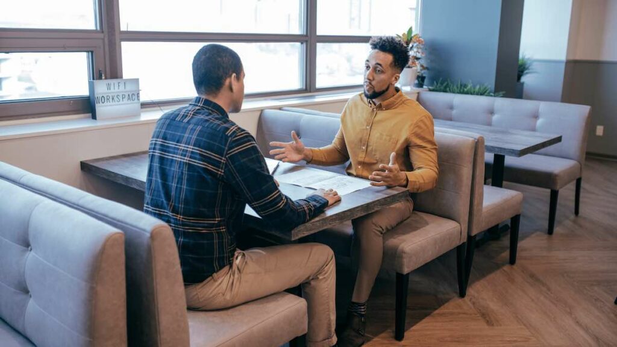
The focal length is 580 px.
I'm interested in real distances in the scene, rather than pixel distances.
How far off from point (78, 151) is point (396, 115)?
1.41 m

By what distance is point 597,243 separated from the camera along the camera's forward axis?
3.58 metres

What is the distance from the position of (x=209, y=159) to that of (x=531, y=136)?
7.82 feet

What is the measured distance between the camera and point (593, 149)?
6.09 m

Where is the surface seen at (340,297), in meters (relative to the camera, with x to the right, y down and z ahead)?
(0.15, 0.60, 2.79)

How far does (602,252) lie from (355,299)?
191 centimetres

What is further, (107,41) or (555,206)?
(555,206)

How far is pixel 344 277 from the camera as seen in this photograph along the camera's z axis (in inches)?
118

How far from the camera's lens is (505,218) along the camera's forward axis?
9.84 feet

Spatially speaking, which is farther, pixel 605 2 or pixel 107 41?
pixel 605 2

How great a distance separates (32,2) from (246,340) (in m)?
1.94

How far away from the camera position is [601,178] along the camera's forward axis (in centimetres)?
523

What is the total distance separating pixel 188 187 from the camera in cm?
164

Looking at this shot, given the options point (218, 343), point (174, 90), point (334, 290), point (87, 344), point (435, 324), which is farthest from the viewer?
point (174, 90)

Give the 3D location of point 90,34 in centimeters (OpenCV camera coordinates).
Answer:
(-107, -68, 282)

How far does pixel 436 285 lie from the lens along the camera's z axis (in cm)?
296

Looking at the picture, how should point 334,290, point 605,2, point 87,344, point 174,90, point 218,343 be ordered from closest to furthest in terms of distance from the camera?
point 87,344 < point 218,343 < point 334,290 < point 174,90 < point 605,2

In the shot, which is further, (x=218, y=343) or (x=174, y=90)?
(x=174, y=90)

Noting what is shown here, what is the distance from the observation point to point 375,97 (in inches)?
98.0

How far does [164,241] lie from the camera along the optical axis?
4.44 ft

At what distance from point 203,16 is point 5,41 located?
3.97ft

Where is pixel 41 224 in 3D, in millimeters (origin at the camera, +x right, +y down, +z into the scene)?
(-652, 124, 1412)

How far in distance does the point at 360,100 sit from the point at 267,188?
3.48 feet
